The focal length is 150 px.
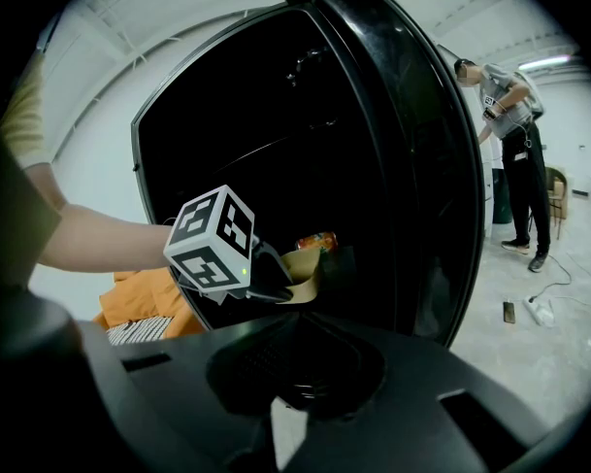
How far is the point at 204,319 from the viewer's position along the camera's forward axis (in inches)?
9.08

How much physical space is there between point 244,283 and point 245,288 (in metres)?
0.042

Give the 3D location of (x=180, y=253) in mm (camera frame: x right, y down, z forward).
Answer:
(-101, 15, 109)

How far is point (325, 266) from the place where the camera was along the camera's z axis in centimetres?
41.7

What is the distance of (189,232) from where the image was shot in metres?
0.110

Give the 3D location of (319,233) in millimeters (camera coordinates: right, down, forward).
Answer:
(70, -9, 419)

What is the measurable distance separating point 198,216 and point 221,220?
2.5 centimetres

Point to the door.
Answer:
(422, 166)

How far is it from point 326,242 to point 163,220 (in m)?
0.371

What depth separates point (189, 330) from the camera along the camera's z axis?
409mm

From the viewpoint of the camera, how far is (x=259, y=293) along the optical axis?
0.185 metres

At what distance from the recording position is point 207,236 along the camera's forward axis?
100 mm

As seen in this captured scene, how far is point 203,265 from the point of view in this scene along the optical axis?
0.385 feet

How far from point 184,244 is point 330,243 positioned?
35.1 cm

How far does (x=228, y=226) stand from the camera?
0.127m
